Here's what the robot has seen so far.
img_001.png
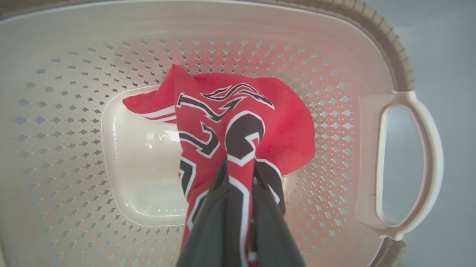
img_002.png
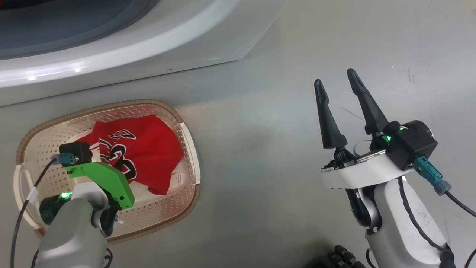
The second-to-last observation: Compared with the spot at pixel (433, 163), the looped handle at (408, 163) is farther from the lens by 8.3 in.
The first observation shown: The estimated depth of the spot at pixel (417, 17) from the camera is 11.4 in.
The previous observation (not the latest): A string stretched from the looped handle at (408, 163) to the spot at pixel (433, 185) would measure 11.3 in.
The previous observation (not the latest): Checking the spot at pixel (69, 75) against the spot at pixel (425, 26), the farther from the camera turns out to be the spot at pixel (425, 26).
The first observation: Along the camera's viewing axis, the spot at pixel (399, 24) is 11.0 in out.
